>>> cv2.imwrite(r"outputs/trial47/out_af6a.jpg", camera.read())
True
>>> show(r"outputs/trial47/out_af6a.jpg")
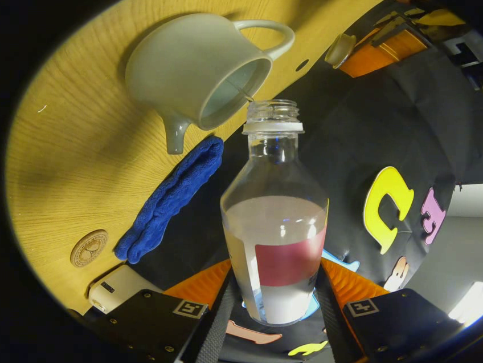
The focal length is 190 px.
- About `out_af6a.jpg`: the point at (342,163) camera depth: 0.49 m.
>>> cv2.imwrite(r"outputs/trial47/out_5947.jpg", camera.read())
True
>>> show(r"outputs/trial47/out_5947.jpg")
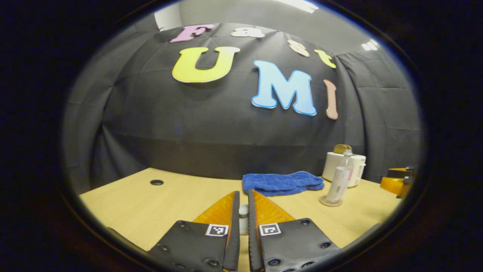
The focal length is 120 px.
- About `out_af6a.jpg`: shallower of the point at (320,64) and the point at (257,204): The point at (257,204).
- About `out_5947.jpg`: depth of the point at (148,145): 0.46 m.
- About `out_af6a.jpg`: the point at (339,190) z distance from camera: 0.48 m.
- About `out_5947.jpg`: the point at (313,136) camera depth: 0.58 m.
